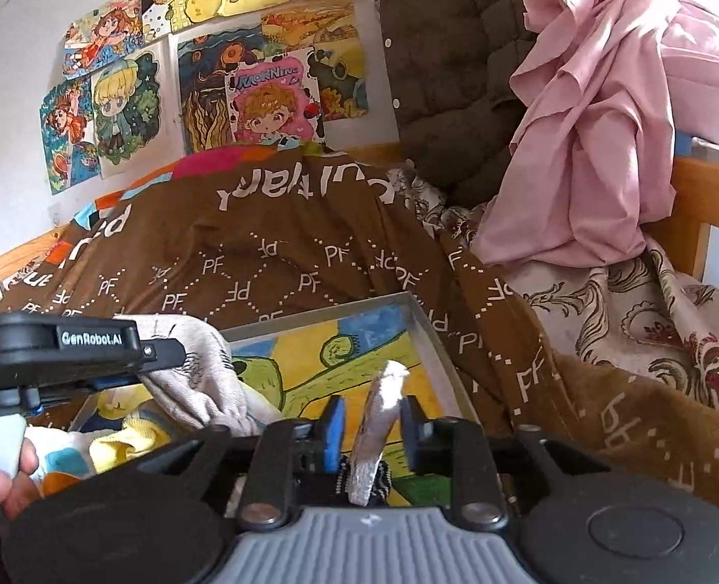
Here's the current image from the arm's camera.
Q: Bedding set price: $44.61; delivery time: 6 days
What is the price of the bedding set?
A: $44.61
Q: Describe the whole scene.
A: A bed is covered with a brown blanket and a patterned sheet, with pink fabric draped at one side and colourful drawings on the wall behind. In front is a grey-edged container with a bright picture inside and some cloth items near it. Black gripper parts are in the foreground, and a few fingers show at the left edge.
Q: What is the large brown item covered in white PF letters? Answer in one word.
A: Blanket
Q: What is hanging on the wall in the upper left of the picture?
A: Colourful cartoon-style pictures
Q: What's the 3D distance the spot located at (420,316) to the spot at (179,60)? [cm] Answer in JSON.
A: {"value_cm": 103}
